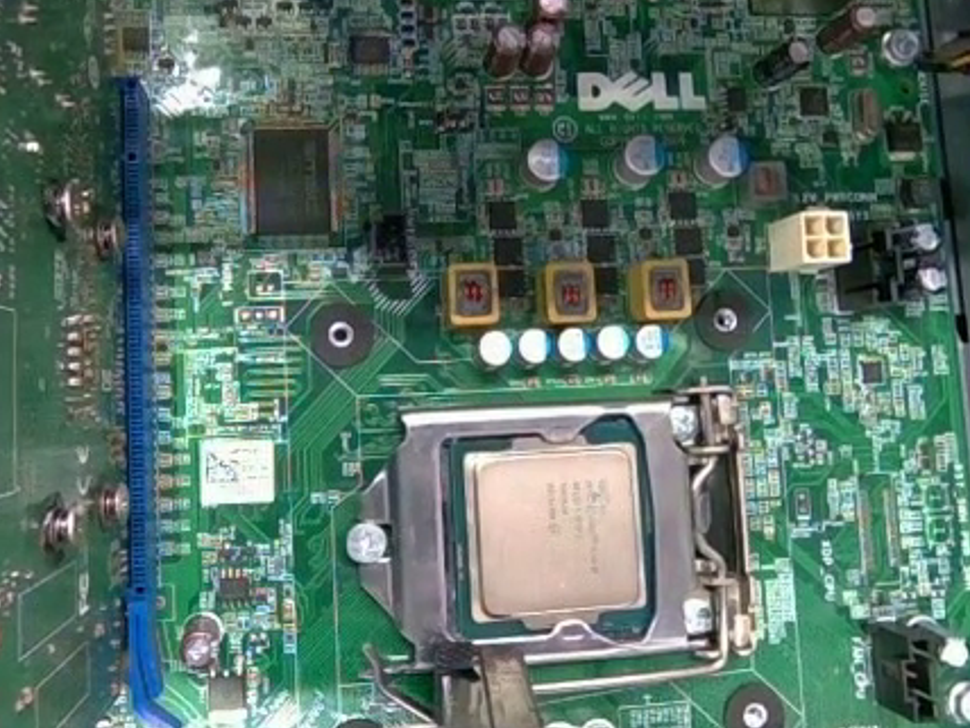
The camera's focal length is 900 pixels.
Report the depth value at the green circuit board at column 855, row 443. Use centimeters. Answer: Approximately 17.6 centimeters.
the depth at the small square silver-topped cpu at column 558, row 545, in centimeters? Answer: Approximately 16.1 centimeters.
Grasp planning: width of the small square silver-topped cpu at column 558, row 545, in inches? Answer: Approximately 1.2 inches.
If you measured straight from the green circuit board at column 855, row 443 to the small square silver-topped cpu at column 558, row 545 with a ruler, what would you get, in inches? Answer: Approximately 2.6 inches.
